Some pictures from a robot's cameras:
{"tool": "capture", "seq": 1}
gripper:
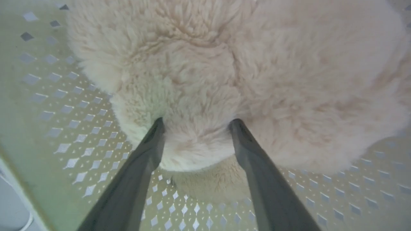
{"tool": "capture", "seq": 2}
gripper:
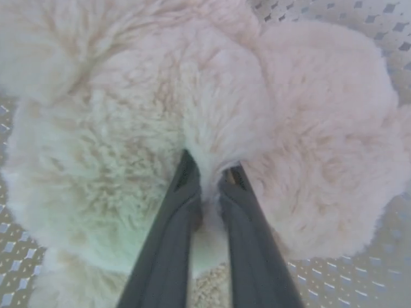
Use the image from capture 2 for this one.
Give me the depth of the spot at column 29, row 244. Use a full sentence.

The z-distance from the camera to the spot at column 29, row 244 is 191mm.

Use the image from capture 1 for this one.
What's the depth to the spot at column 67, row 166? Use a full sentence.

The estimated depth of the spot at column 67, row 166 from the camera is 110mm.

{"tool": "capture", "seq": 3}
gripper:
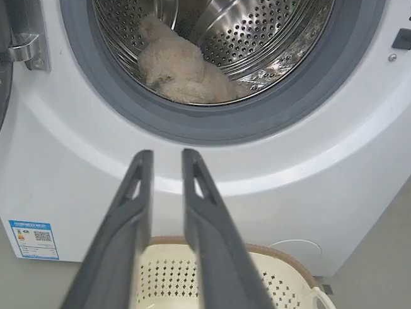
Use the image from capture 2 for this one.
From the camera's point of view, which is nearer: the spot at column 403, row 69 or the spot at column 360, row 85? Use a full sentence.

Of the spot at column 403, row 69 and the spot at column 360, row 85, the lower depth value goes to the spot at column 360, row 85.

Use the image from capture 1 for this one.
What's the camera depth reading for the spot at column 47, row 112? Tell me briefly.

The depth of the spot at column 47, row 112 is 106mm.

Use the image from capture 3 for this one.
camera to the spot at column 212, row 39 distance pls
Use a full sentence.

The spot at column 212, row 39 appears at a camera distance of 721mm.

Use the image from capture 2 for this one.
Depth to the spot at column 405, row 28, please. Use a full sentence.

The range from the camera to the spot at column 405, row 28 is 144mm.

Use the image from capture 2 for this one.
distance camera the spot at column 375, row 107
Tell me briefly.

The spot at column 375, row 107 sits 125mm from the camera.

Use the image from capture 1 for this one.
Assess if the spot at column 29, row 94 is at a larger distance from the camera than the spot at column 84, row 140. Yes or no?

no

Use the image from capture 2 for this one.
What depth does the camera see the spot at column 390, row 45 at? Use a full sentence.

The camera sees the spot at column 390, row 45 at a depth of 156mm.

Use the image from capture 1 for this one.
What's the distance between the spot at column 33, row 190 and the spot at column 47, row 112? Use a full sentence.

The straight-line distance between the spot at column 33, row 190 and the spot at column 47, row 112 is 50mm.

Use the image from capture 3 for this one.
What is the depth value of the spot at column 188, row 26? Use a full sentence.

The camera sees the spot at column 188, row 26 at a depth of 692mm.

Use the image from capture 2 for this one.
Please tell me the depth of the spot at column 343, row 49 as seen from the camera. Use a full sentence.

The distance between the camera and the spot at column 343, row 49 comes out to 128mm.

